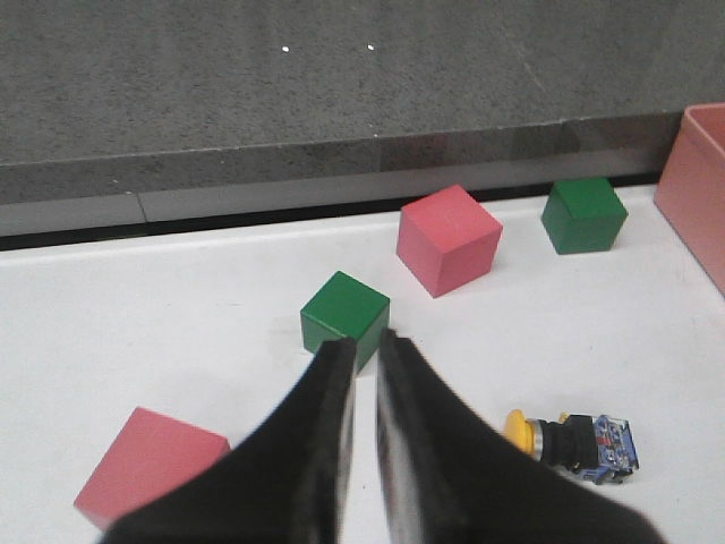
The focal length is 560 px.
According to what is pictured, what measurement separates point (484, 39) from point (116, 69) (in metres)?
0.354

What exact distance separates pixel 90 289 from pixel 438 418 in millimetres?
450

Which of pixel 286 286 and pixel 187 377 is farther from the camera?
pixel 286 286

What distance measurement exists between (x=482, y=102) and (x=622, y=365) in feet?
0.796

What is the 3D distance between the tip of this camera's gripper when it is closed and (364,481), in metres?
0.277

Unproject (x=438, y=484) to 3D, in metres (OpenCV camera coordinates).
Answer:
(0.008, 0.026, 0.062)

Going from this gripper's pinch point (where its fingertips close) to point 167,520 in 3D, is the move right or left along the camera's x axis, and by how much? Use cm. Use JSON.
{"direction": "left", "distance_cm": 1.8}

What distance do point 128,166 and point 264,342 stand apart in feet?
0.570

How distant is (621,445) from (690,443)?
0.069 meters

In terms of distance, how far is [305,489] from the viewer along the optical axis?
62mm

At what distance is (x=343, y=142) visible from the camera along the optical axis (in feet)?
1.483

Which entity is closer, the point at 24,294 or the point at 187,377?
the point at 187,377

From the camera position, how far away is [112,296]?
459 mm

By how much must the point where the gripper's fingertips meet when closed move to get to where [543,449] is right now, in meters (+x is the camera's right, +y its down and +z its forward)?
(0.113, 0.092, 0.235)

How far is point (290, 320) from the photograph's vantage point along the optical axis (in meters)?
0.446

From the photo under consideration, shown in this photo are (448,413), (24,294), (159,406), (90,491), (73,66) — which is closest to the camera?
(448,413)

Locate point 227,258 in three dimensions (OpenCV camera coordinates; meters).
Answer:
(-0.118, 0.008, 0.487)

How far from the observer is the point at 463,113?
18.79 inches

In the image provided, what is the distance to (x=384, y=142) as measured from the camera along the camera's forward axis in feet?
1.502

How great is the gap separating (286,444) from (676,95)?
0.541 m

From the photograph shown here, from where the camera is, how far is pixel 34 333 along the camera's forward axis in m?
0.435

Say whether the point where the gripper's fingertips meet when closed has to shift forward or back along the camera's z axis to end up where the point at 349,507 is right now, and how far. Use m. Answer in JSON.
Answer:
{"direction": "forward", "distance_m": 0.240}

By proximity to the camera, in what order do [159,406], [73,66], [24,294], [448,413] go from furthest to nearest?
[73,66] → [24,294] → [159,406] → [448,413]

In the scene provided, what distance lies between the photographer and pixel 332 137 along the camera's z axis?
0.451 meters

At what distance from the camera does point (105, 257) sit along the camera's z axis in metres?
0.486

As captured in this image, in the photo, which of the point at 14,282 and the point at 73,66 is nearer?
the point at 14,282

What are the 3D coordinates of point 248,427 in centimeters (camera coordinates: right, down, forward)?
(-7.9, 12.3, 38.8)
